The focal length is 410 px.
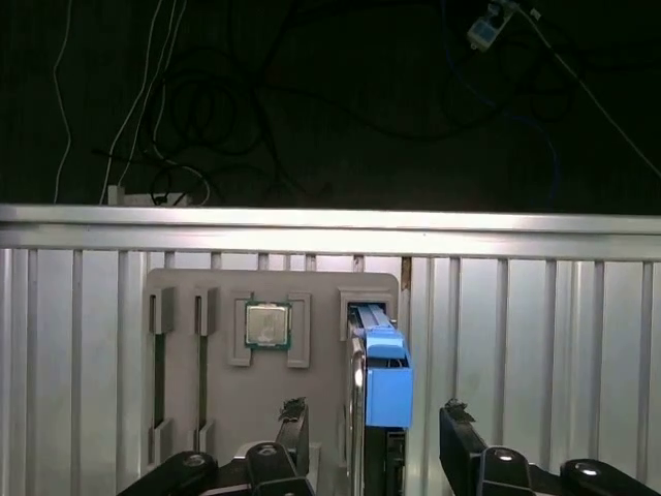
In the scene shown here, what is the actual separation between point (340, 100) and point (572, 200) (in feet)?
2.38

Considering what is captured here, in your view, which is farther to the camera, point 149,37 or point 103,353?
point 149,37

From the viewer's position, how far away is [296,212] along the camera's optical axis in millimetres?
342

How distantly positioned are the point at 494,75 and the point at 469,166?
26.6 centimetres

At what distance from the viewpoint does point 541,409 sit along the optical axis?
0.34 metres

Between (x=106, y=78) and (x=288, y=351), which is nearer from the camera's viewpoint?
(x=288, y=351)

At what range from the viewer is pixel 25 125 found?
3.986 ft

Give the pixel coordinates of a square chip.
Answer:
(266, 327)

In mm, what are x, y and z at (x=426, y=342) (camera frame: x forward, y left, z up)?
(340, -80, -74)

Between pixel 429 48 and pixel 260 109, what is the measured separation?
509mm

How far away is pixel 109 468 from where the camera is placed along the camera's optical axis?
348 millimetres

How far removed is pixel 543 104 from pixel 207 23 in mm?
997

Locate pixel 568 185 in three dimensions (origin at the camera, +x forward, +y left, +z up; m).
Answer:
(1.160, -0.682, 0.194)

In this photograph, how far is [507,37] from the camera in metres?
1.14

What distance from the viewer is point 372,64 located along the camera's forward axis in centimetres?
115.6

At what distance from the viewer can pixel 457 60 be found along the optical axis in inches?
45.29

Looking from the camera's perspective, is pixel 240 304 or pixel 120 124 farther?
pixel 120 124

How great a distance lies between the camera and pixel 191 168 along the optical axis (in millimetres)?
1187

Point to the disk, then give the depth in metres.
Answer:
[383, 381], 0.182 metres
